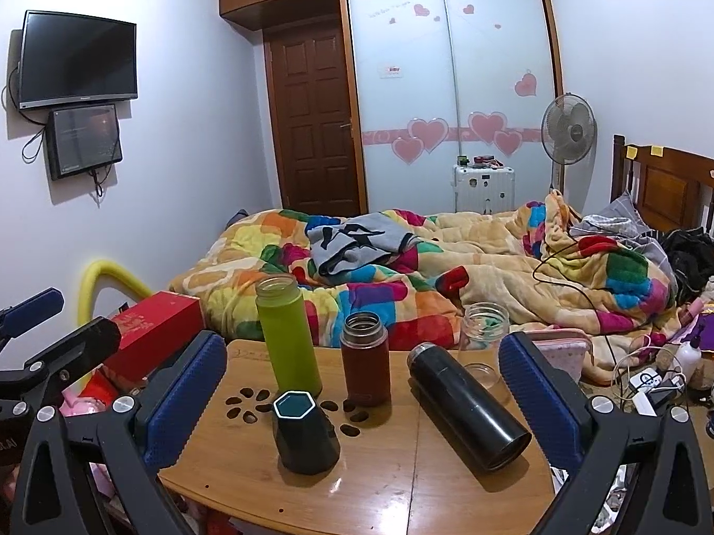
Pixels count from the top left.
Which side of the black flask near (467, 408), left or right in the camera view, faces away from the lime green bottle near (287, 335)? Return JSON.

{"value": "right"}

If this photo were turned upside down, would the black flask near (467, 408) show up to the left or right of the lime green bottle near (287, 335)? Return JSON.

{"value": "left"}

